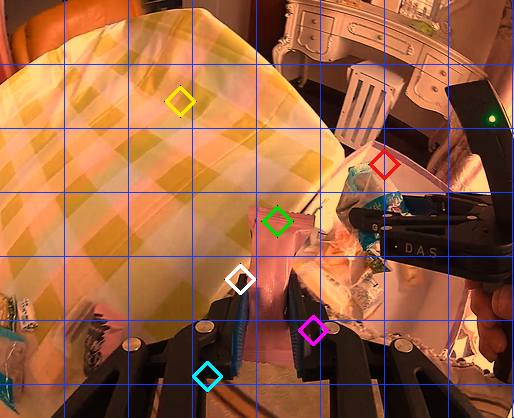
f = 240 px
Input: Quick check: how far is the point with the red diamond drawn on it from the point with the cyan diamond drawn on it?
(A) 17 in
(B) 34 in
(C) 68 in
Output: (A)
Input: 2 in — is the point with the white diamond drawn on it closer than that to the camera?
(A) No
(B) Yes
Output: (A)
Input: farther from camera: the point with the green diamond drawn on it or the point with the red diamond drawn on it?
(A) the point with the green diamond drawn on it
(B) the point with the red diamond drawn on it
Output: (B)
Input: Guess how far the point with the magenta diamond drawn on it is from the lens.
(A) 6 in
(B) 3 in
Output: (B)
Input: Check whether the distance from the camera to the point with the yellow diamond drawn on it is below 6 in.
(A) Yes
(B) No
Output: (B)
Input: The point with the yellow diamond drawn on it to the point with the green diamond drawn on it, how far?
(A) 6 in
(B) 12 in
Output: (B)
